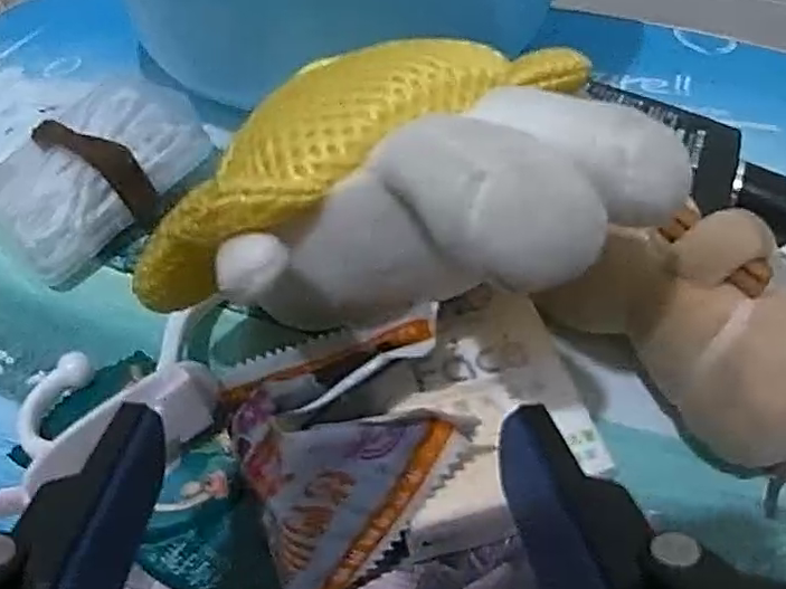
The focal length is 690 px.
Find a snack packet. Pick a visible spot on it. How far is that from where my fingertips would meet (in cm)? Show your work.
Where the fingertips would meet: pixel (339, 425), depth ≈ 12.9 cm
Snack packet: pixel (338, 493), depth ≈ 12.7 cm
Forward = object depth - fingertip depth = 12.7 - 12.9 = -0.2 cm
Right of the fingertips ≈ 0.0 cm
Down from the fingertips ≈ 1.3 cm
Distance = √(forward² + right² + down²) = √((-0.2)² + 0.0² + 1.3²) = 1.3 cm
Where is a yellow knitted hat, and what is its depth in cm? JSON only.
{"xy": [338, 108], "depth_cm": 13.2}
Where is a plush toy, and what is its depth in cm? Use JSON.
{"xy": [399, 174], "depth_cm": 11.5}
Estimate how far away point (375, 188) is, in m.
0.12
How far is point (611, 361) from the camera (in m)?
0.18
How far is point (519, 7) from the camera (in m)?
0.25
